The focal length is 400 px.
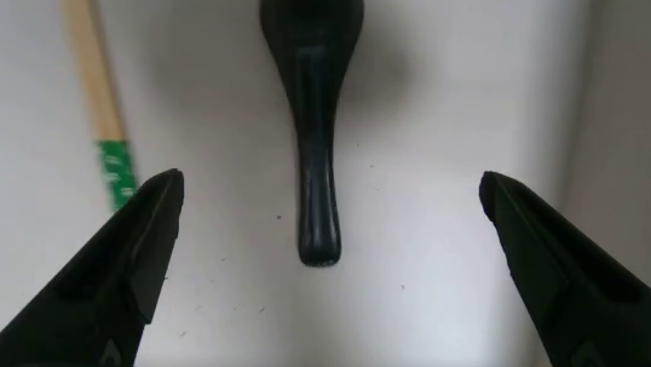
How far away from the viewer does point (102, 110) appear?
0.192m

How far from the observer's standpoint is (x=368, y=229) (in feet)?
0.699

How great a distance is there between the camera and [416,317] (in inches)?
8.79

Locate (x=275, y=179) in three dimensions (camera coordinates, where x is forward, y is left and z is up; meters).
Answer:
(0.206, 0.027, 0.002)

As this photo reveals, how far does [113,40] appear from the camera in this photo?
18.1 centimetres

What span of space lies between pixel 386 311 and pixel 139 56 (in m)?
0.186

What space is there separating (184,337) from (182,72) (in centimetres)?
14.5

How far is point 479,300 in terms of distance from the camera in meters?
0.219

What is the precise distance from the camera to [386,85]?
19.4 cm

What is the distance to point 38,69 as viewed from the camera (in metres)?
0.181

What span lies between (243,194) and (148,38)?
0.289ft

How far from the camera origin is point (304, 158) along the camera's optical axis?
19.4 cm

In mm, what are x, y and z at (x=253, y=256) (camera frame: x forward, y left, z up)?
(215, 40, -40)

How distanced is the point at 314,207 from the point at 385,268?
0.178ft

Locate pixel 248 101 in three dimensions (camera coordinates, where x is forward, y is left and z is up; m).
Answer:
(0.195, 0.038, 0.041)

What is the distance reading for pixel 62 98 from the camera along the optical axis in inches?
7.39

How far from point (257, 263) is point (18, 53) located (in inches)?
6.06

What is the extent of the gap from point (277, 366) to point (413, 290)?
0.305ft
